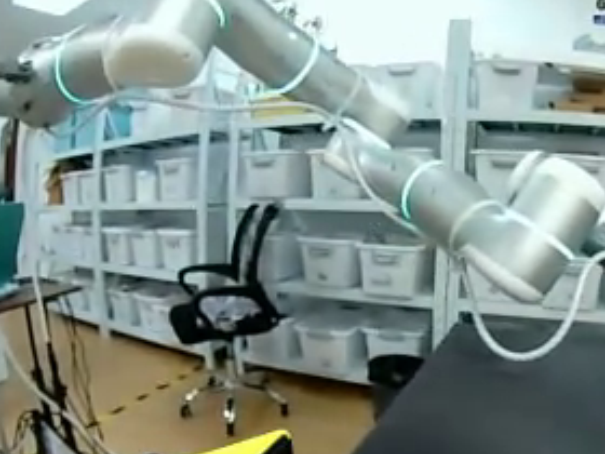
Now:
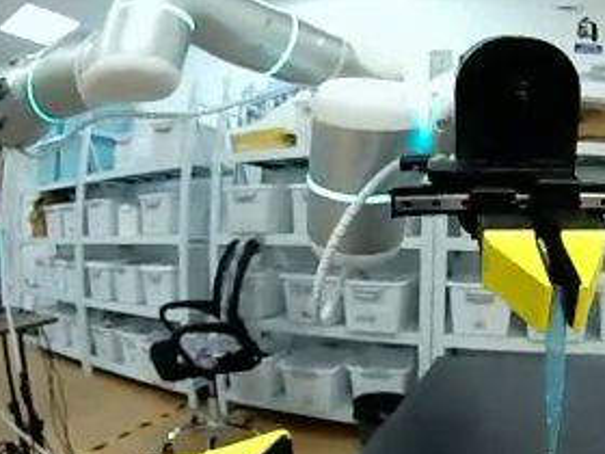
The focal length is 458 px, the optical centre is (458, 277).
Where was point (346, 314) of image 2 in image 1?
[363, 277]
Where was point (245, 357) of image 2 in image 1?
[263, 320]
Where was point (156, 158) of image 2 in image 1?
[174, 124]
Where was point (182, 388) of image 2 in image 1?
[200, 350]
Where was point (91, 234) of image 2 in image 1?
[109, 200]
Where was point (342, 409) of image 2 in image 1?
[357, 371]
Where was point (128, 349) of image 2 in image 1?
[146, 312]
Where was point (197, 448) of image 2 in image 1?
[215, 409]
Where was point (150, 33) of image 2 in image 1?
[180, 21]
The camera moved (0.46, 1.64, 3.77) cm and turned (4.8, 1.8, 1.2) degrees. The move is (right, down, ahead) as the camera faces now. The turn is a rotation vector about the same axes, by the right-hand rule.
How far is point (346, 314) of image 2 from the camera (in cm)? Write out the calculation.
In image 1: (363, 277)
Lens distortion: small
With the camera's turn undone = (363, 277) rotated by (-4.8, -1.8, -1.2) degrees = (348, 318)
Disparity in y = 318 - 314 = 4 px, too small to triangulate
Depth by eye ~ 196.4 cm
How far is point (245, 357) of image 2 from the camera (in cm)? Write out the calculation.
In image 1: (263, 320)
Lens distortion: too large to triangulate
Depth by eye ~ 170.9 cm
